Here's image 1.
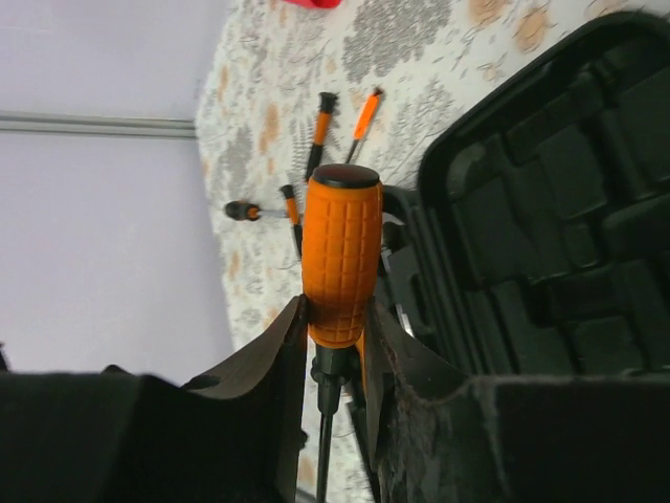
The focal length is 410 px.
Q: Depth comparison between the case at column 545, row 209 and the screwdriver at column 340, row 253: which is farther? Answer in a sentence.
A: Of the case at column 545, row 209 and the screwdriver at column 340, row 253, the more distant from the viewpoint is the case.
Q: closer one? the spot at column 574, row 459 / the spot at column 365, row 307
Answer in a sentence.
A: Of the spot at column 365, row 307 and the spot at column 574, row 459, the one nearer the lens is the spot at column 574, row 459.
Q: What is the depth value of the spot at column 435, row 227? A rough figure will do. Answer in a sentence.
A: The spot at column 435, row 227 is at a depth of 0.25 m.
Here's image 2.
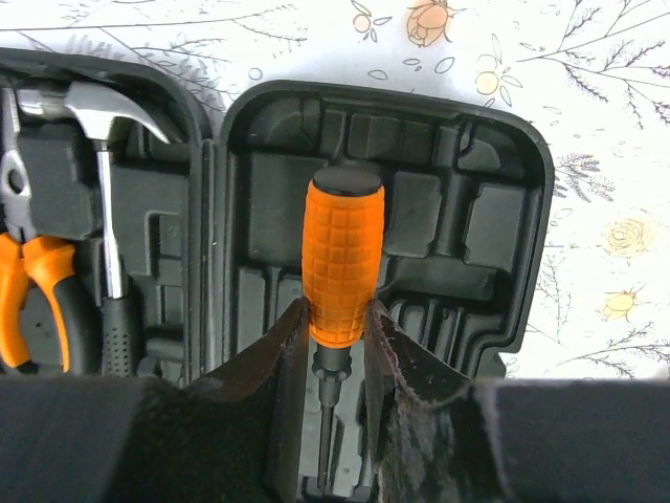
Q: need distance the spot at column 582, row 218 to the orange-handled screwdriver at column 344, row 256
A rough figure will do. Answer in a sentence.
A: The actual distance between the spot at column 582, row 218 and the orange-handled screwdriver at column 344, row 256 is close to 0.14 m.
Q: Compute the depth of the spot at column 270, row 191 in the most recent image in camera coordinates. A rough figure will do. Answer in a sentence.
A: Along the camera's viewing axis, the spot at column 270, row 191 in the most recent image is 0.20 m out.
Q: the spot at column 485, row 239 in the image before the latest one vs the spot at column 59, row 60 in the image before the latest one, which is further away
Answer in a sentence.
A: Measured from the camera, the farther of the spot at column 485, row 239 in the image before the latest one and the spot at column 59, row 60 in the image before the latest one is the spot at column 59, row 60 in the image before the latest one.
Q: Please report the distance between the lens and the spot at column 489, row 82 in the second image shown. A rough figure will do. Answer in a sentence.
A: The spot at column 489, row 82 in the second image shown appears at a camera distance of 0.19 m.
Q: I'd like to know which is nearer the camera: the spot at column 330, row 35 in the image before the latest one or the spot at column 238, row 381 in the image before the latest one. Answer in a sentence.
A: Of the two, the spot at column 330, row 35 in the image before the latest one and the spot at column 238, row 381 in the image before the latest one, the one nearest the camera is the spot at column 238, row 381 in the image before the latest one.
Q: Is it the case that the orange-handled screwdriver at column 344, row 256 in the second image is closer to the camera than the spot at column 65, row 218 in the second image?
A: yes
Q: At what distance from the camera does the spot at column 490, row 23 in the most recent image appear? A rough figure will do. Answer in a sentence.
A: The spot at column 490, row 23 in the most recent image sits 0.18 m from the camera.
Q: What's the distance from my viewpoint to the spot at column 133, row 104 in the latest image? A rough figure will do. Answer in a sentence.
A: The camera is separated from the spot at column 133, row 104 in the latest image by 0.18 m.
